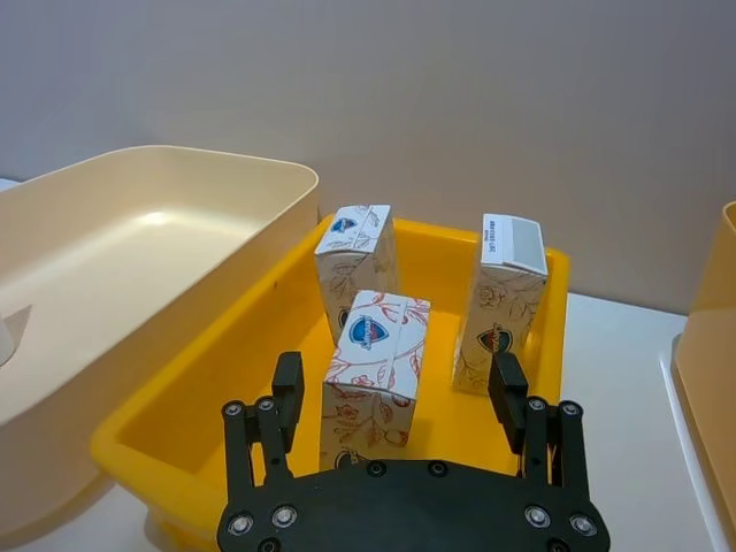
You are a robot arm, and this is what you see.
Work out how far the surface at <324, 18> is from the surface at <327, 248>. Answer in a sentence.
My estimate is 0.214 m.

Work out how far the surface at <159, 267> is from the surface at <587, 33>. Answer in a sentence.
My estimate is 0.393 m.

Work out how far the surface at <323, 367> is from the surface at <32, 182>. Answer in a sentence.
My estimate is 0.317 m.

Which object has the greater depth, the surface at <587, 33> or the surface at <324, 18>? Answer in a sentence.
The surface at <324, 18> is farther.

